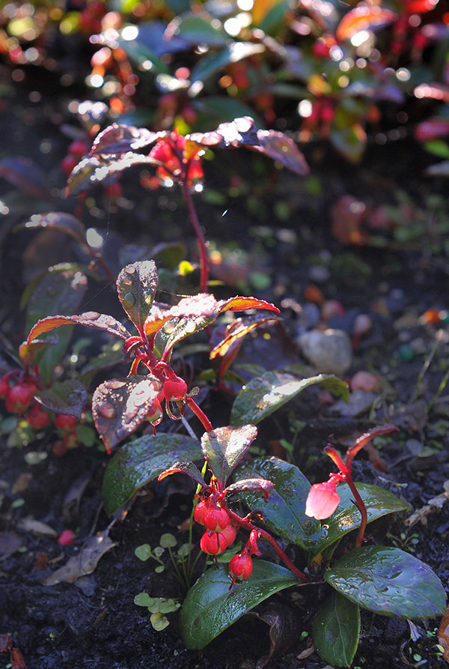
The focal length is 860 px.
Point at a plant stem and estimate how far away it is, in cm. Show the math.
Location: (197, 235)
Endpoints: (185, 178), (206, 291)
Size in the image = √((206 − 185)² + (291 − 178)²) = 115 px
Physical size ≈ 4.1 cm
Distance = focal length × physical size / size in the image = 860 × 4.1 / 115 = 30.7 cm
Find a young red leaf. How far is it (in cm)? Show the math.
Location: (80, 321)
Endpoints: (31, 327), (123, 325)
Size in the image = √((123 − 31)² + (327 − 325)²) = 92 px
Physical size ≈ 2.6 cm
Distance = focal length × physical size / size in the image = 860 × 2.6 / 92 = 24.3 cm
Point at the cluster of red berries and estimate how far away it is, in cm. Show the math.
Location: (214, 526)
Endpoints: (206, 497), (221, 552)
Size in the image = √((221 − 206)² + (552 − 497)²) = 57 px
Physical size ≈ 1.6 cm
Distance = focal length × physical size / size in the image = 860 × 1.6 / 57 = 24.1 cm
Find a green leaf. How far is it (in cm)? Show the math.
Location: (227, 601)
Endpoints: (180, 627), (283, 567)
Size in the image = √((283 − 180)² + (627 − 567)²) = 119 px
Physical size ≈ 3.6 cm
Distance = focal length × physical size / size in the image = 860 × 3.6 / 119 = 26.0 cm
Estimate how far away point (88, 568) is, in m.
0.297
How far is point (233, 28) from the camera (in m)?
0.456
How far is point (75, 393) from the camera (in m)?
0.294
